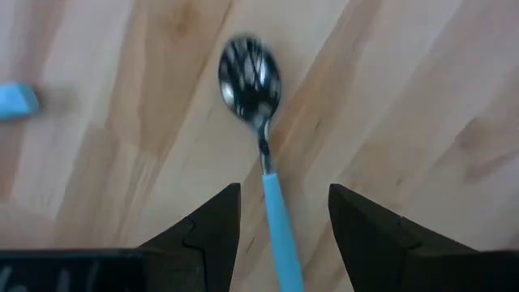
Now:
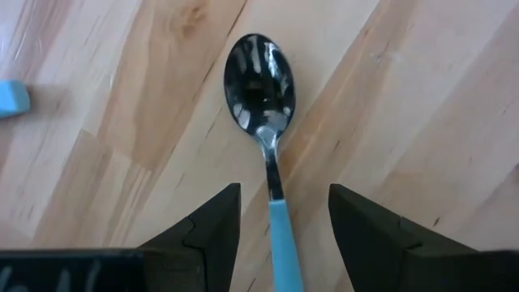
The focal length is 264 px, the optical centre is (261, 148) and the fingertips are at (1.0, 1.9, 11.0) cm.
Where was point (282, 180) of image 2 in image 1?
[273, 158]
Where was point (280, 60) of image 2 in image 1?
[266, 58]
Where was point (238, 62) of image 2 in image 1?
[231, 61]
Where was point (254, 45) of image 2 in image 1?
[244, 45]
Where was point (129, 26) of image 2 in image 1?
[125, 28]
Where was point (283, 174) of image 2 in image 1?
[273, 153]
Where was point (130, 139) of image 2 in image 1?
[135, 129]
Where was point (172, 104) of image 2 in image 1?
[171, 96]
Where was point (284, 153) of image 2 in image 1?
[273, 134]
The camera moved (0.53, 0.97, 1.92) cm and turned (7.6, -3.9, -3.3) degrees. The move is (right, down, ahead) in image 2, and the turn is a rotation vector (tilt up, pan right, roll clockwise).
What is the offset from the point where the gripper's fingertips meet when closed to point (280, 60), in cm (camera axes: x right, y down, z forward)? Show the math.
Same point in image 1: (266, 58)
Lens distortion: small
Corrected for the turn = (266, 58) rotated by (-7.6, 3.9, 3.3) degrees = (288, 96)
Parallax in y = 96 - 60 = 36 px
Pixels from centre = 96 - 148 = -52 px
Depth = (focal length × move down - pixels from centre × move ahead) / parallax = (264 × 0.97 - (-52) × 1.92) / 36 = (256.08 - (-99.84)) / 36 = 355.92 / 36 = 9.9 cm
Right of the camera = (x - centre x) × depth / focal length = (280 - 261) × 9.9 / 264 = 0.7 cm
Down from the camera = (y - centre y) × depth / focal length = (60 - 148) × 9.9 / 264 = -3.3 cm
Offset = (right, down, depth) - fingertips = (0.7, -3.3, 9.9) - (1.0, 1.9, 11.0) = (-0.3, -5.2, -1.1) cm
Would the fingertips close on that exact spot? no
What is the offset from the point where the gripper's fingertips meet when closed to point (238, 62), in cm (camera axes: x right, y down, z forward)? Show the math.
Same point in image 1: (231, 61)
Lens distortion: small
Corrected for the turn = (231, 61) rotated by (-7.6, 3.9, 3.3) degrees = (254, 98)
Parallax in y = 98 - 62 = 36 px
Pixels from centre = 98 - 148 = -50 px
Depth = (focal length × move down - pixels from centre × move ahead) / parallax = (264 × 0.97 - (-50) × 1.92) / 36 = (256.08 - (-96)) / 36 = 352.08 / 36 = 9.8 cm
Right of the camera = (x - centre x) × depth / focal length = (238 - 261) × 9.8 / 264 = -0.9 cm
Down from the camera = (y - centre y) × depth / focal length = (62 - 148) × 9.8 / 264 = -3.2 cm
Offset = (right, down, depth) - fingertips = (-0.9, -3.2, 9.8) - (1.0, 1.9, 11.0) = (-1.9, -5.1, -1.2) cm
Would the fingertips close on that exact spot? no
